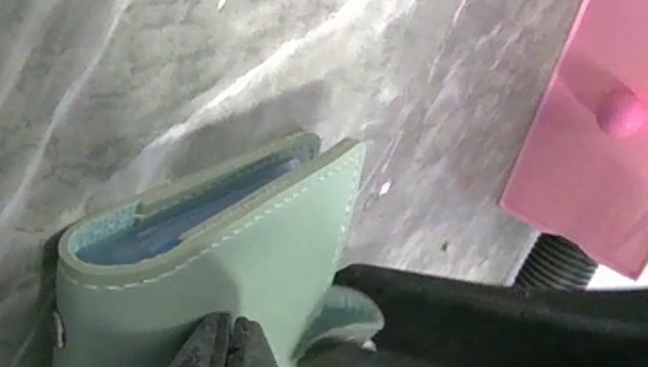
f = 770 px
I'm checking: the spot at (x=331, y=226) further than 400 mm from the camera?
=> no
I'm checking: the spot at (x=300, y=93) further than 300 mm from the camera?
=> no
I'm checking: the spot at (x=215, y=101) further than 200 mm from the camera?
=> no
